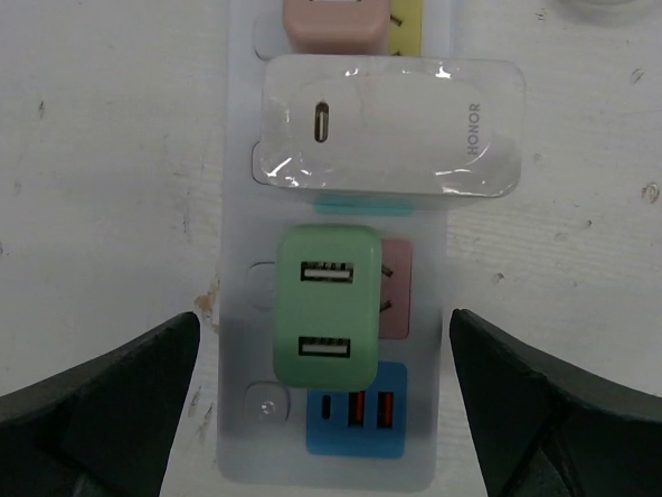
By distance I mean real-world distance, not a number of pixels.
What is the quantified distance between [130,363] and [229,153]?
81 mm

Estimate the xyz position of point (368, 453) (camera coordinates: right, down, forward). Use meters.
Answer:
(0.013, 0.072, 0.151)

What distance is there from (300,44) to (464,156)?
4.9cm

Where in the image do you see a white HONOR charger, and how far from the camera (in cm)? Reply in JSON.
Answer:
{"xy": [387, 125], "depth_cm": 9.4}

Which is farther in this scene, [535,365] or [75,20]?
[75,20]

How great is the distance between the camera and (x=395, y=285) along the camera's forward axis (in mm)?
149

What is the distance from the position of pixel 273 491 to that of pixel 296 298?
121 millimetres

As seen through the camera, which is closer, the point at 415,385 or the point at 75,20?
the point at 415,385

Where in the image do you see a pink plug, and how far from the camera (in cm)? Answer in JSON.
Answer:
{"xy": [330, 8], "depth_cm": 10.4}

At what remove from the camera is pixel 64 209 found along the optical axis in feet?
0.623

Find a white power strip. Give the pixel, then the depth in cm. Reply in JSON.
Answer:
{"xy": [243, 143], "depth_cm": 15.4}

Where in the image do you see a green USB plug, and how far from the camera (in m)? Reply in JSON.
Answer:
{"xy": [328, 305], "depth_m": 0.107}

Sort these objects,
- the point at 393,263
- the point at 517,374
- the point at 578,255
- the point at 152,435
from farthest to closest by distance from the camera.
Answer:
the point at 578,255, the point at 393,263, the point at 152,435, the point at 517,374

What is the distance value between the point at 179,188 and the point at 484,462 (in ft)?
0.494

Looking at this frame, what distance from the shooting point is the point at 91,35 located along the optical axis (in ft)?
0.612

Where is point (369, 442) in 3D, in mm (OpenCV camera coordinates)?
(13, 68, 151)

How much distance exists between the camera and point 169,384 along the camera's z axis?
0.408ft

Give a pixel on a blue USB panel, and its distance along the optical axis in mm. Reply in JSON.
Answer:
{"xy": [353, 408], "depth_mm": 151}

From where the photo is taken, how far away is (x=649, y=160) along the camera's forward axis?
0.546 ft

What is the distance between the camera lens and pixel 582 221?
17.0 centimetres

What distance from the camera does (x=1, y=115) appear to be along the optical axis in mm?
191

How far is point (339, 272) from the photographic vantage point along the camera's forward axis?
106 mm
